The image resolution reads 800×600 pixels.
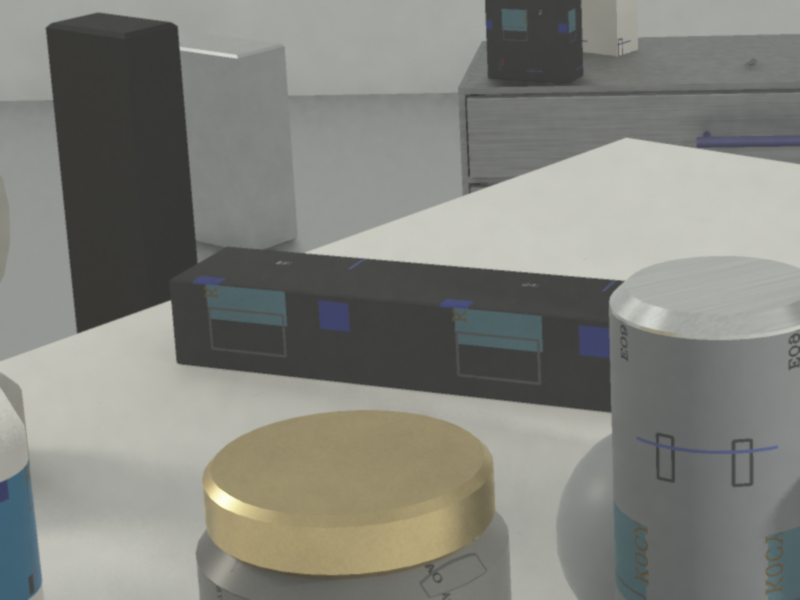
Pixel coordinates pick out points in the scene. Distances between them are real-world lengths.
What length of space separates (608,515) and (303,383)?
27.5cm

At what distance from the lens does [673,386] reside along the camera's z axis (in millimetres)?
510

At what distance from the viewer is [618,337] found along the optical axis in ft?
1.71

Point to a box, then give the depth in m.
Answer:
(398,325), 0.842 m

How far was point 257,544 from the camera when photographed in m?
0.47

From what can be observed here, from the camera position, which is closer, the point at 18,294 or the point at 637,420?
the point at 637,420

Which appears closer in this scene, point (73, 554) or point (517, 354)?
point (73, 554)

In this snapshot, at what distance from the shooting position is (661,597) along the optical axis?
52.9cm

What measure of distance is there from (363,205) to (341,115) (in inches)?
25.73

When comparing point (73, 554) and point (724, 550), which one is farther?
point (73, 554)

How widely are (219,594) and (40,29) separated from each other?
4.07 metres

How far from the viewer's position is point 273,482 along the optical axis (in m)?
0.49

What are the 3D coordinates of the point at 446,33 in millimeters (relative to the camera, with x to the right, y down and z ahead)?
(92, -527, 4331)

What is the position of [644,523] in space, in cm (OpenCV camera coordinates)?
(5.9, 5.4, 52.7)

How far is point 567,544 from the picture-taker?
62.0cm

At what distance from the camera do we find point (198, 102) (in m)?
3.36

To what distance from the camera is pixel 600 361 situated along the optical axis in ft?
2.66
